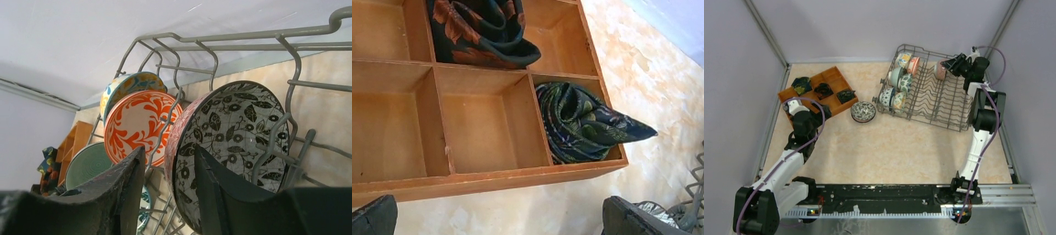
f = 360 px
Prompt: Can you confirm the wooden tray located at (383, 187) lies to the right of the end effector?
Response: No.

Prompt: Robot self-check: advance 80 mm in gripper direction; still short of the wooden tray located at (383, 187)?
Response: No.

